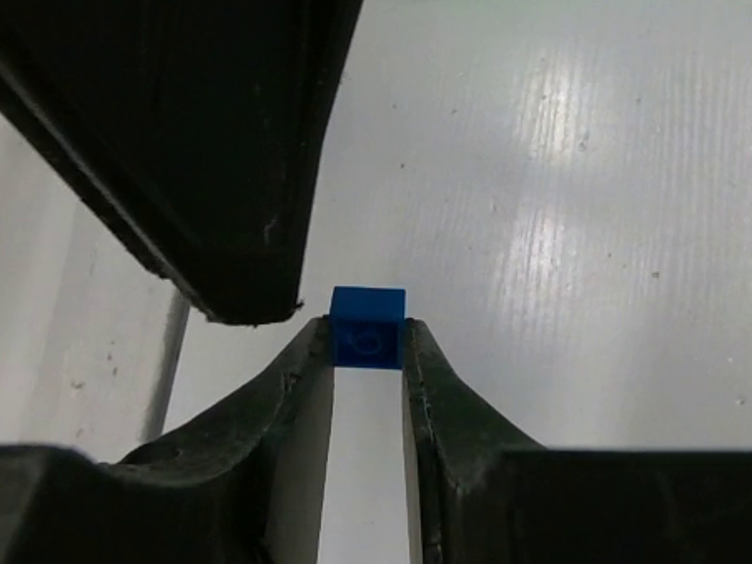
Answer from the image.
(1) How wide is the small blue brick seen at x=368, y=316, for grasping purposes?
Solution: approximately 0.015 m
